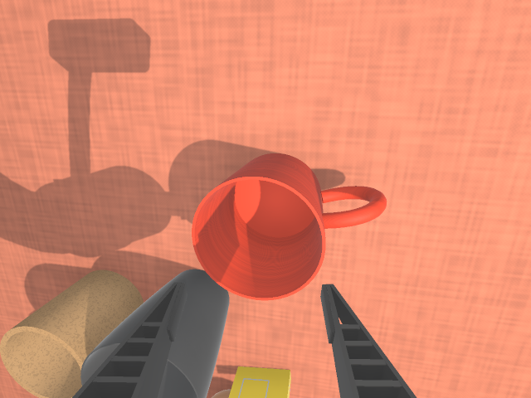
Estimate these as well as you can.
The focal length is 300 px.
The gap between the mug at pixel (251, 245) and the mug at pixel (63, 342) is 5.7 inches.
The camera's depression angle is 69 deg.
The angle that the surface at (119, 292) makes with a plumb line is 1 deg.
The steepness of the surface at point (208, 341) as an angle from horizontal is 84 deg.
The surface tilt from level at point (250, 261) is 89 deg.
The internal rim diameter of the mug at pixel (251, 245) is 3.1 inches.
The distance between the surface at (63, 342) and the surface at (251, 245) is 6.6 inches.
